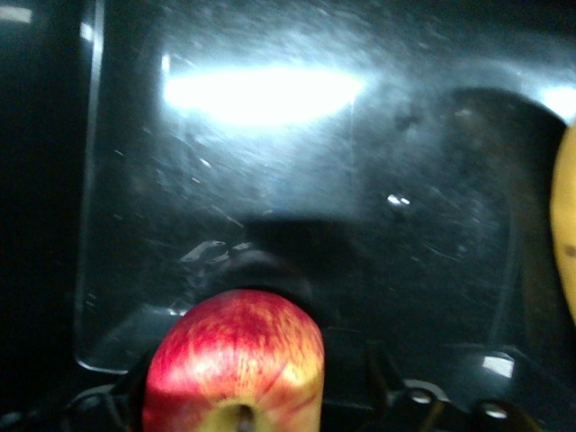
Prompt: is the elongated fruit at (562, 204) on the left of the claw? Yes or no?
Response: no

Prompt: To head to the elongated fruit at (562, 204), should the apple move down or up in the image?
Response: up

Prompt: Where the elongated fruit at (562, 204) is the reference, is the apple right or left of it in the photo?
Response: left

